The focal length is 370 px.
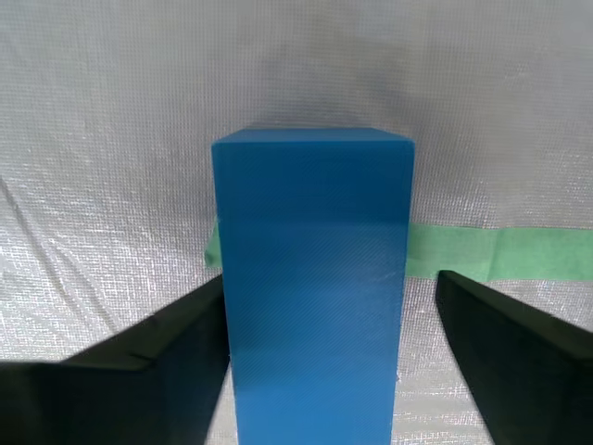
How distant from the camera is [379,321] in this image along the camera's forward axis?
0.266 feet

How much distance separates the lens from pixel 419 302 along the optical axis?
0.416ft

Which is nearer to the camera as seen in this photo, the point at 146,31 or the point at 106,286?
the point at 146,31

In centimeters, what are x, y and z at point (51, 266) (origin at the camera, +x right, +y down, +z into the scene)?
(-8.3, 1.3, 11.8)

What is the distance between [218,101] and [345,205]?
0.181 feet

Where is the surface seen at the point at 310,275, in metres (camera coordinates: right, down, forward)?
(0.001, 0.010, 0.077)

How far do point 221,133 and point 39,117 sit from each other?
52 mm

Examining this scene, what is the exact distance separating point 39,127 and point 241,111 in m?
0.059

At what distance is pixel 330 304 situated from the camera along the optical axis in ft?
0.260

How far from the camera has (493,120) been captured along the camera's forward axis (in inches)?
4.23

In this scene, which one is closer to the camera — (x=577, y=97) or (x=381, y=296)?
(x=381, y=296)

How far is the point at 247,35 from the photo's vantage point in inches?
3.85

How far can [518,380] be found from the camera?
7.1 centimetres

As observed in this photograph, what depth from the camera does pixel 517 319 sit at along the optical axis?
0.237 ft

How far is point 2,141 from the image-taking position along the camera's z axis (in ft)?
0.343

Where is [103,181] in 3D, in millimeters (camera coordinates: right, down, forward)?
(-61, -14, 109)

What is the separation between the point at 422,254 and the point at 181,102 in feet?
0.291

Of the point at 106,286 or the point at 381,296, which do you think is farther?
the point at 106,286

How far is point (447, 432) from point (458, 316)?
0.274 ft

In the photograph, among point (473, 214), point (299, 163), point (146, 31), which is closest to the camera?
point (299, 163)

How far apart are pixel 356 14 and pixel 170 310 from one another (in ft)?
0.290

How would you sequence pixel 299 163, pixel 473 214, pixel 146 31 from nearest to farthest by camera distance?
pixel 299 163, pixel 146 31, pixel 473 214

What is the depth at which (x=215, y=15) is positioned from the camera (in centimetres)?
9.6
